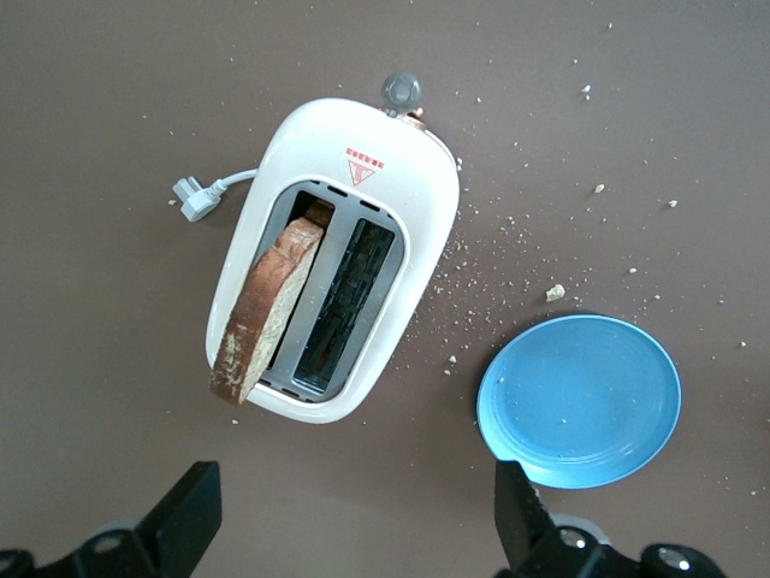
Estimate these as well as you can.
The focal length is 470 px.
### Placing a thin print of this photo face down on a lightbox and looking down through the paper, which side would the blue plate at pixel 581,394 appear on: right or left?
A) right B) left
B

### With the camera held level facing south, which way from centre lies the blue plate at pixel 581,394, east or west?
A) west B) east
A

